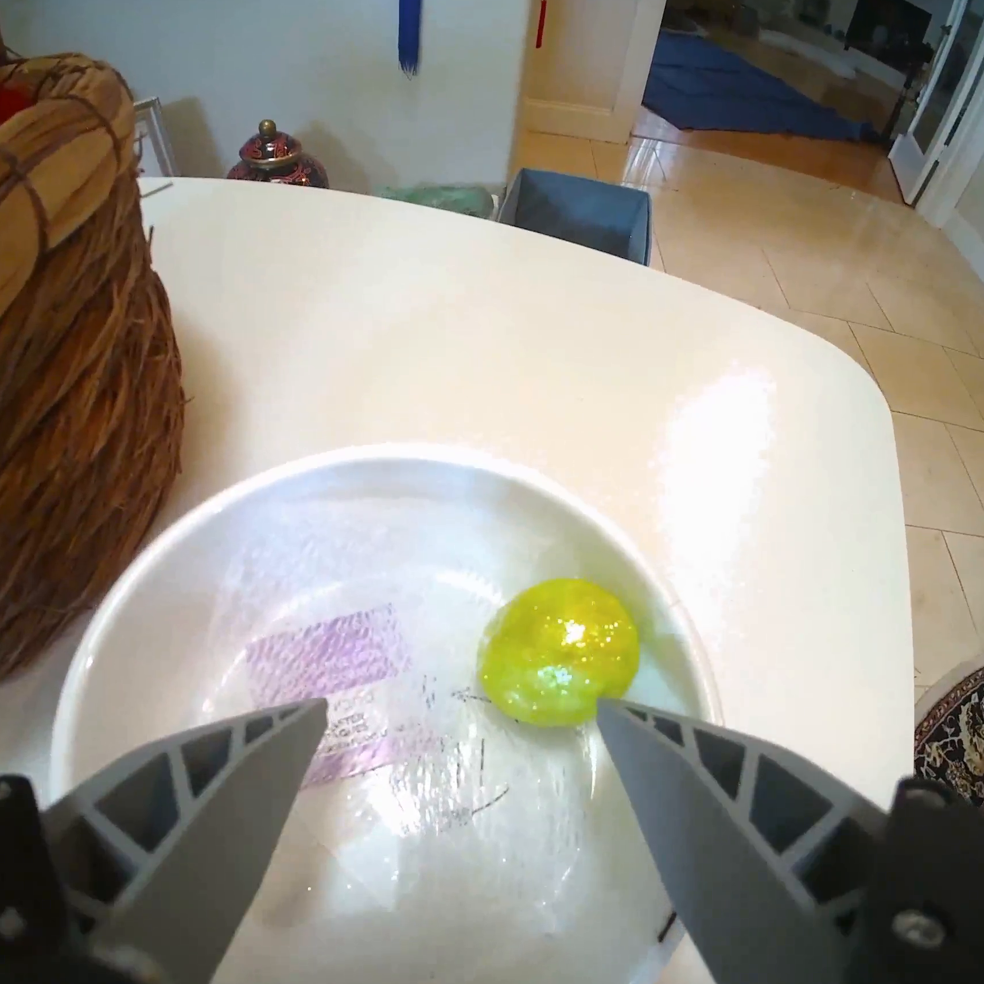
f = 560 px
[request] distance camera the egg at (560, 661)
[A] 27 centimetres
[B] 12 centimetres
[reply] [B]
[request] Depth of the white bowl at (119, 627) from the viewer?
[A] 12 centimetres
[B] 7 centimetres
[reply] [A]
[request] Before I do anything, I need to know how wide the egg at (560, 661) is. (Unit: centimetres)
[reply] 4 centimetres.
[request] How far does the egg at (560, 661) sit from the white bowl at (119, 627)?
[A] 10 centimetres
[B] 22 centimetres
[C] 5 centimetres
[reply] [A]
